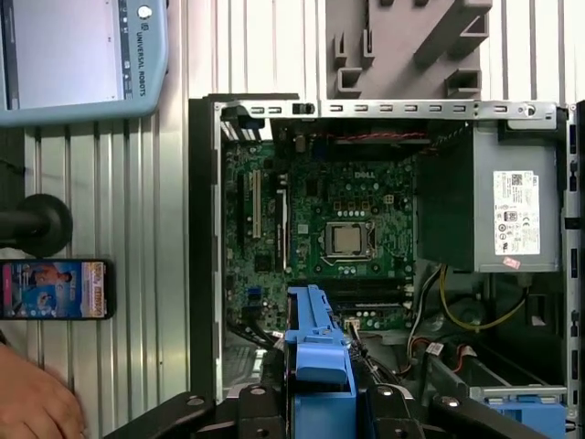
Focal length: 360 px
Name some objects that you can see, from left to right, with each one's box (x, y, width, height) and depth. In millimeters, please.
- smartphone: [0, 260, 114, 60]; 469 mm
- tablet with blue frame: [0, 0, 168, 126]; 454 mm
- black cylindrical stand: [0, 194, 72, 64]; 458 mm
- green motherboard: [223, 142, 191, 188]; 468 mm
- gray plastic holder: [325, 0, 168, 100]; 453 mm
- gray power supply: [417, 122, 143, 151]; 331 mm

